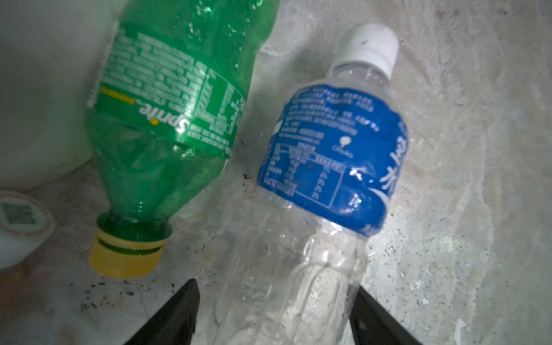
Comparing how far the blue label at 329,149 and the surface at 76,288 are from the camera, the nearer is the blue label at 329,149.
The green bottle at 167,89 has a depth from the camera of 6.9 cm.
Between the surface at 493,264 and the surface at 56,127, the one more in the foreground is the surface at 56,127.
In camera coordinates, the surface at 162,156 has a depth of 7.5 cm.
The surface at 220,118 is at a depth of 8.2 cm.
